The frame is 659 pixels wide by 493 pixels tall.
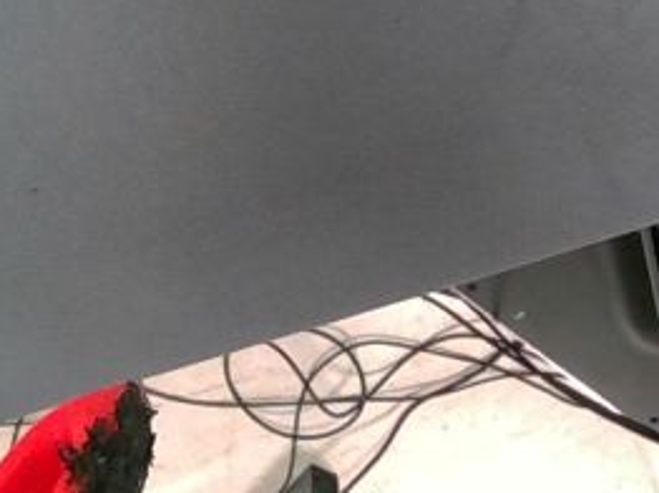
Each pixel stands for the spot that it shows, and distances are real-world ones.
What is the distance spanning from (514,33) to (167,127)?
3.24 inches

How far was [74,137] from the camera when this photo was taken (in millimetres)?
226

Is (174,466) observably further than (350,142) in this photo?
Yes

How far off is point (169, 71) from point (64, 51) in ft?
0.075

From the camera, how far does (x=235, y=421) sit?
123.6cm

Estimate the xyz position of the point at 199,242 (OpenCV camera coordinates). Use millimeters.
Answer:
(-31, -1, 241)

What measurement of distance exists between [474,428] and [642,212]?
1.043 metres

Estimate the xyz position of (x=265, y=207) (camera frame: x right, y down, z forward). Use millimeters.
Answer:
(-15, -10, 238)

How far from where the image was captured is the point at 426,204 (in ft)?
0.788

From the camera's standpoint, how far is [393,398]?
1.227 m

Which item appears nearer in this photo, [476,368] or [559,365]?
[559,365]

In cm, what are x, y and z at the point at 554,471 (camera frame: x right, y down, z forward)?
(30.0, 29.9, 129.6)

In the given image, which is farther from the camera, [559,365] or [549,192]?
[559,365]

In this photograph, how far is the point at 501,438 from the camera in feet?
4.151

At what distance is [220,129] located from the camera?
0.228 m

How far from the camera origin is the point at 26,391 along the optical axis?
0.842 feet

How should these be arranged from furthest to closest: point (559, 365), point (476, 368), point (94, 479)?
1. point (476, 368)
2. point (559, 365)
3. point (94, 479)

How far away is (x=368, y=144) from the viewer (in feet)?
0.760

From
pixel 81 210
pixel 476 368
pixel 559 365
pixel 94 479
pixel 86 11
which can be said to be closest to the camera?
pixel 94 479

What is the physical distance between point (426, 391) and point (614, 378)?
1.072 feet

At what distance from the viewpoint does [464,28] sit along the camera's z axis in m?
0.220

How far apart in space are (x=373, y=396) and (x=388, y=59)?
1.027 meters

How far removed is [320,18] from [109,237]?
7.3cm
